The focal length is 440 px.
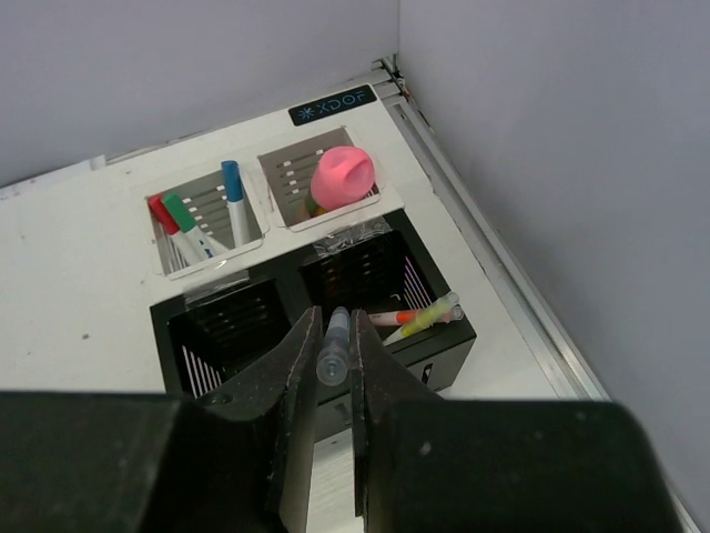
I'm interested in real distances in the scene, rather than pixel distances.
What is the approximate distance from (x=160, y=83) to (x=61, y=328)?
29.7 centimetres

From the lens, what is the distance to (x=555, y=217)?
15.14 inches

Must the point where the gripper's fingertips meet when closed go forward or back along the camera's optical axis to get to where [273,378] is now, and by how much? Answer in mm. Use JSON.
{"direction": "back", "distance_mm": 62}

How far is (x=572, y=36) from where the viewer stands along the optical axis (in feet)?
0.983

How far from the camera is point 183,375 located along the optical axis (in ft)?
0.894

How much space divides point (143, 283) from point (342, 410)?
27.7 cm

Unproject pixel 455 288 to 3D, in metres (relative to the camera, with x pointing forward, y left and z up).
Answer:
(0.424, -0.097, -0.015)

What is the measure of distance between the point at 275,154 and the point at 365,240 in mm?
112

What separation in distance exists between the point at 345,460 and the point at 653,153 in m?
0.315

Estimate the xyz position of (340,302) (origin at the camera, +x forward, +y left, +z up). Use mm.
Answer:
(366, 13, -25)

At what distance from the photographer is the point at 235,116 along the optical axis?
57.9 centimetres

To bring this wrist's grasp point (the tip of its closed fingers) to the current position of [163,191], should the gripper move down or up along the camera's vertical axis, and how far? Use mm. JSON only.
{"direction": "up", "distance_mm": 79}

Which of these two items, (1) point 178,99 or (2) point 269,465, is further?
(1) point 178,99

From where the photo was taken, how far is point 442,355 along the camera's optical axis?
0.884ft

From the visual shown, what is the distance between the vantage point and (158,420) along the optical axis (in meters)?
0.034

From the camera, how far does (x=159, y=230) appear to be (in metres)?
0.329

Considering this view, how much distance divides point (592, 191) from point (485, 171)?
153mm

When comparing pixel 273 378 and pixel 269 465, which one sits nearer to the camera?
pixel 269 465

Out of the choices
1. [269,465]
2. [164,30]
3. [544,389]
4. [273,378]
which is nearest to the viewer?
[269,465]

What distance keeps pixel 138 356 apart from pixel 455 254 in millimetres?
325

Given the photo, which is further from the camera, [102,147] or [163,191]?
[102,147]

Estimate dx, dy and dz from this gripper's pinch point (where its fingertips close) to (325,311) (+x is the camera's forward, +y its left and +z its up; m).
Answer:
(0.215, 0.019, -0.016)

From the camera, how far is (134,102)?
0.517 m

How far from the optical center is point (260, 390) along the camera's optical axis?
0.265ft

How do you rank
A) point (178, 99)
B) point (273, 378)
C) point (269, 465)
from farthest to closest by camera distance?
point (178, 99), point (273, 378), point (269, 465)

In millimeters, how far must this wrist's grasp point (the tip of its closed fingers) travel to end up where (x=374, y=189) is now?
196

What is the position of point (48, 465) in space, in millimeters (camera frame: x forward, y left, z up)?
(30, 22, -14)
